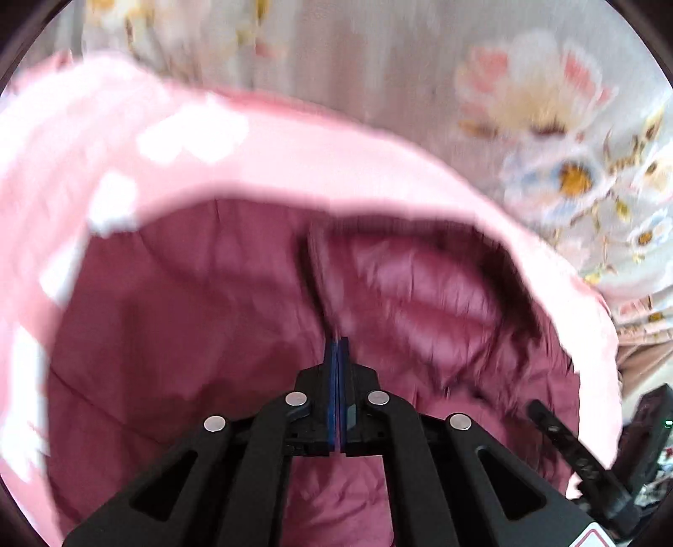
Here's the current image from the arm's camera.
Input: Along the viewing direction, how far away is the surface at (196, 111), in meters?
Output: It's 0.214 m away.
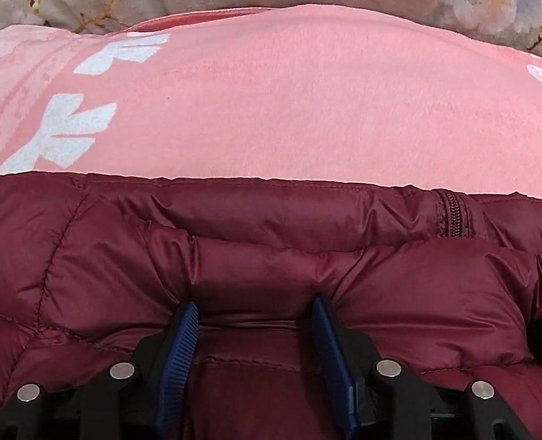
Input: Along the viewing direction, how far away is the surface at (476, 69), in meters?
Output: It's 0.271 m away.
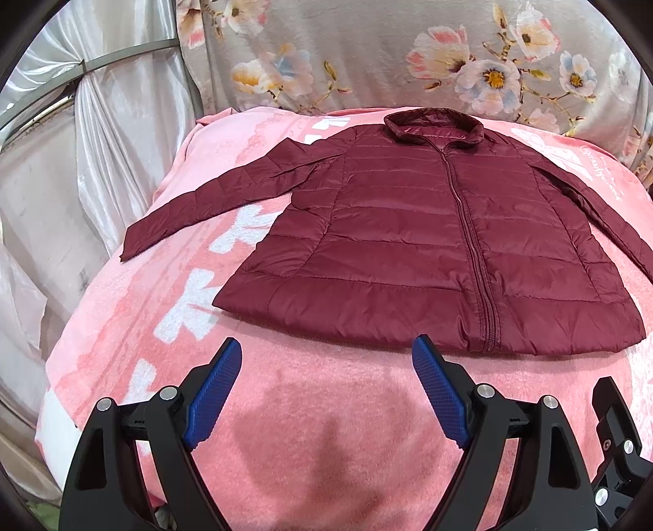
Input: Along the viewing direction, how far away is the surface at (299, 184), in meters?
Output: It's 0.410 m away.
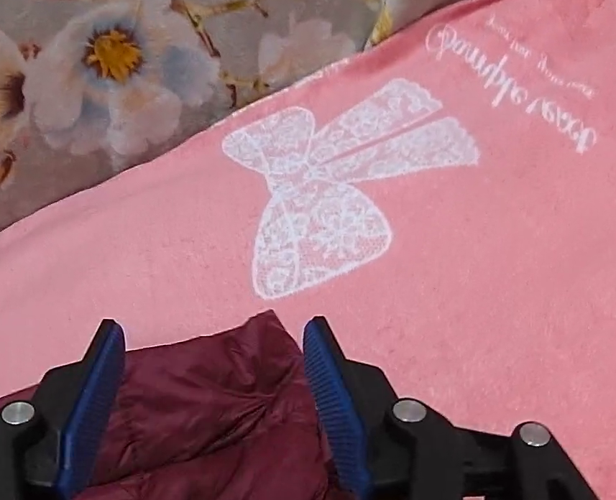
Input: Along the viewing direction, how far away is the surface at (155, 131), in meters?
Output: It's 0.502 m away.
